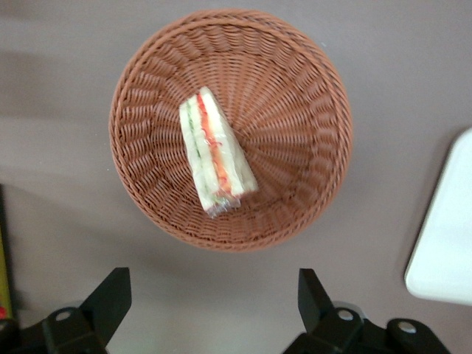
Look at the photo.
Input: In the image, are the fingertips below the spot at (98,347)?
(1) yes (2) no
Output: 2
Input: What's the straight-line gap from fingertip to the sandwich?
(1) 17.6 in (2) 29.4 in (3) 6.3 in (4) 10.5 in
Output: 3
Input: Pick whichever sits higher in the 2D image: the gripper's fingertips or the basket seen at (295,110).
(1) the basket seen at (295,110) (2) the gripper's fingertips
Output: 1
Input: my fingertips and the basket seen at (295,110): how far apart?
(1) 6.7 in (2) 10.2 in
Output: 2
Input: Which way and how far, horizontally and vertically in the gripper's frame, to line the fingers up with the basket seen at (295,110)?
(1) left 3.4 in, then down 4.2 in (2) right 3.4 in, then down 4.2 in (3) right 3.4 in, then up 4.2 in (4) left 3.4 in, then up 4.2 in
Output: 3
